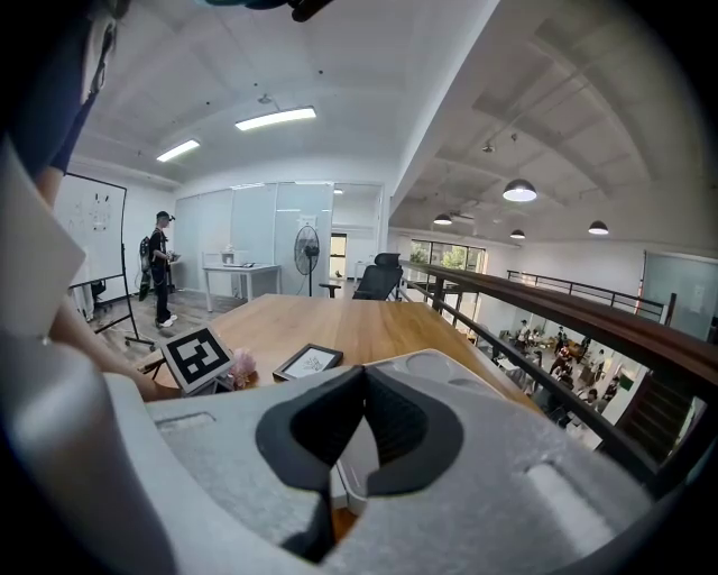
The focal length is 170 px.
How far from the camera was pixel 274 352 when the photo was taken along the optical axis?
0.430m

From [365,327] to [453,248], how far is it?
596.2 centimetres

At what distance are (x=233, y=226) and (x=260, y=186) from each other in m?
1.029

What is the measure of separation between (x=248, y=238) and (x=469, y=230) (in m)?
6.508

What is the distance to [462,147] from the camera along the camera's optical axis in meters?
2.592

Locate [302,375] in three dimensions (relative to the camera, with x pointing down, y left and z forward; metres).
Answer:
(0.210, 0.136, 0.343)

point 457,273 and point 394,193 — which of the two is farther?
point 394,193

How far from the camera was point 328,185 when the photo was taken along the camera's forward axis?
118.28 inches

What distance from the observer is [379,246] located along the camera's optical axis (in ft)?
10.373

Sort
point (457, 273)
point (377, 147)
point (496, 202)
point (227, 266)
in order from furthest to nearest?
point (496, 202)
point (377, 147)
point (227, 266)
point (457, 273)

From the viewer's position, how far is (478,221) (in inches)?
187.31

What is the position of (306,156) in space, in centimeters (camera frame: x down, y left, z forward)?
(-250.6, 109.9, 280.9)

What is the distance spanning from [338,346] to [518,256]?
743.2 centimetres

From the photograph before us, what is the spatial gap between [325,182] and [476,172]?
3.557 metres

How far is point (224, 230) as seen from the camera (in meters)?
3.066

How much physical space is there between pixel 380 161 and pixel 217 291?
452.1 cm

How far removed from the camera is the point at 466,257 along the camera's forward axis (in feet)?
17.988

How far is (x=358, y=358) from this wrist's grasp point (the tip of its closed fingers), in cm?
36.4

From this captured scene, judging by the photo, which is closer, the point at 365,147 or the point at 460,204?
the point at 365,147

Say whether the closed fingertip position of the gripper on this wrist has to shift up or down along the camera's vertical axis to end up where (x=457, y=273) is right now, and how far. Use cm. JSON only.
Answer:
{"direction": "up", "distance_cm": 10.5}

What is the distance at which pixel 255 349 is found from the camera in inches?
16.72

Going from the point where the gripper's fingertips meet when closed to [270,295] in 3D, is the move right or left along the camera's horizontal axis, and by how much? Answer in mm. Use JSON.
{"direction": "left", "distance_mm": 547}

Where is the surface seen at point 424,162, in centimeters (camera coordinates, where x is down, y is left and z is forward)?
(-141.6, -73.1, 167.1)

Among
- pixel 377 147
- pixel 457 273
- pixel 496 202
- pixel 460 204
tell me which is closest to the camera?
pixel 457 273

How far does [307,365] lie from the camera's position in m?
0.381

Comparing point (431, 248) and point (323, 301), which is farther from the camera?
point (431, 248)

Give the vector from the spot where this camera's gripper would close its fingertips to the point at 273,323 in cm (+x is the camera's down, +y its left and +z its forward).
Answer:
(10.6, 33.7, 49.3)
